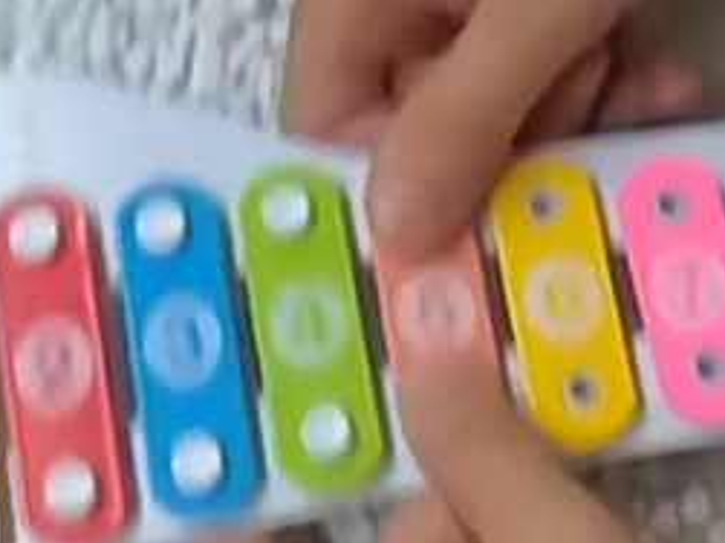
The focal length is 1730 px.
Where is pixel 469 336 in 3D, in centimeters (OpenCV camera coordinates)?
(2.3, 1.4, 37.2)

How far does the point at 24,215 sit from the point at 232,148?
4.9 cm

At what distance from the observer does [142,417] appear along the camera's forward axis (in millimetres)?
375

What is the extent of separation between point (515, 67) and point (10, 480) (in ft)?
0.453

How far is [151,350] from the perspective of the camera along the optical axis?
377 mm

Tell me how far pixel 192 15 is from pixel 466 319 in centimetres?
11.6

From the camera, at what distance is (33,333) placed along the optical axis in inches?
14.94

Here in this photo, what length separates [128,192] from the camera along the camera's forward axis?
0.387 meters

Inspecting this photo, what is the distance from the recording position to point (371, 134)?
39.3cm

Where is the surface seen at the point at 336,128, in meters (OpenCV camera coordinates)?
(-0.006, -0.032, 0.394)

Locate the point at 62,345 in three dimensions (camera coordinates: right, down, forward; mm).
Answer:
(-65, 16, 379)

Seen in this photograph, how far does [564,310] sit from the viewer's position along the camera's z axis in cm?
36.6

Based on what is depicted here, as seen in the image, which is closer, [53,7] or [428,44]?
[428,44]

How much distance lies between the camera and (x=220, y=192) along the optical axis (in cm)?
38.4

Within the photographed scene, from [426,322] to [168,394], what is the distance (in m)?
0.058

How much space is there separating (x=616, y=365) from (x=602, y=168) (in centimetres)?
4.5

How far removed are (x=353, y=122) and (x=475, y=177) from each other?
37mm

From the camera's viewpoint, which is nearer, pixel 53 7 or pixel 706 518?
pixel 706 518

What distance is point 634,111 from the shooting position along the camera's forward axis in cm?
39.2

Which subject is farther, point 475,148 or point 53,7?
point 53,7

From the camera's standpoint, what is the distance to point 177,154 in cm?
39.5
